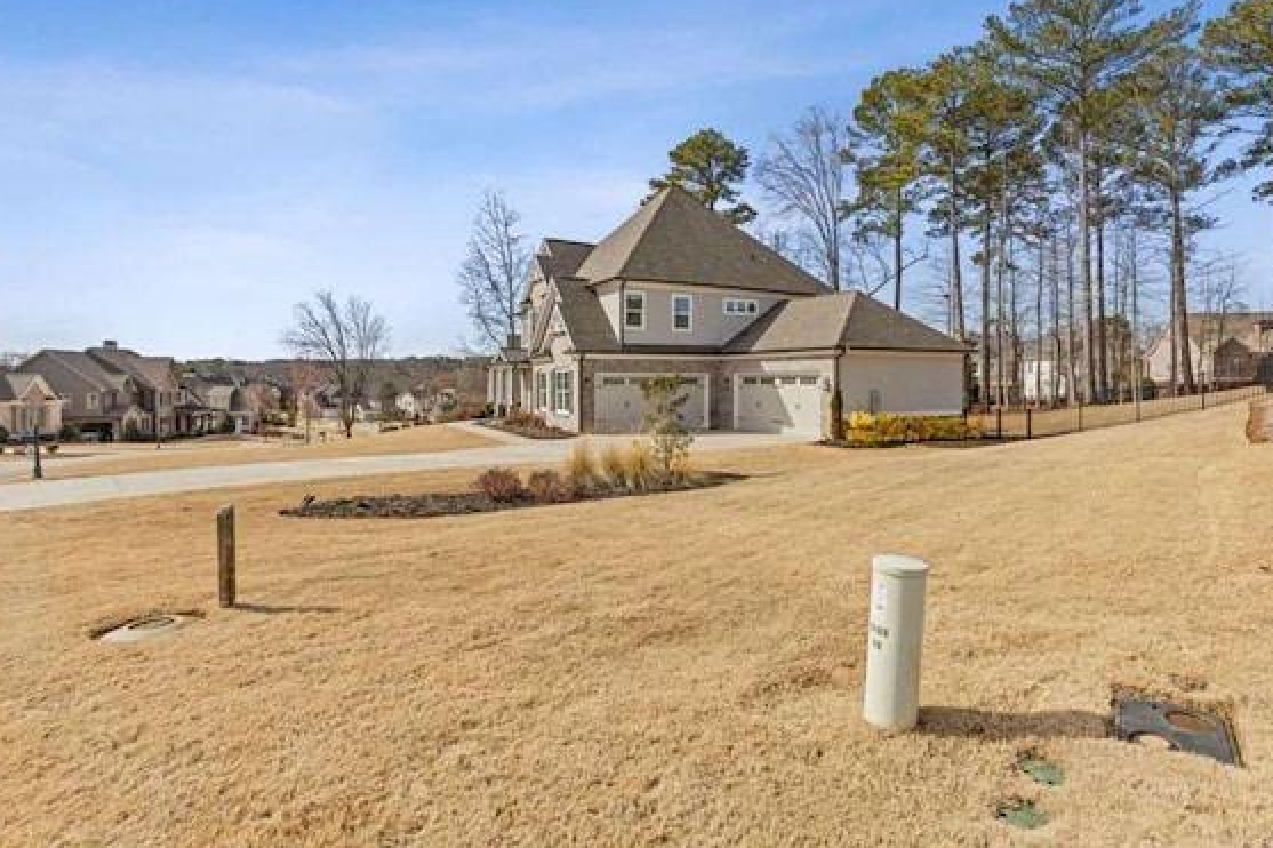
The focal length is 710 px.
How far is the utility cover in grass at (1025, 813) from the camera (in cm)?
303.9
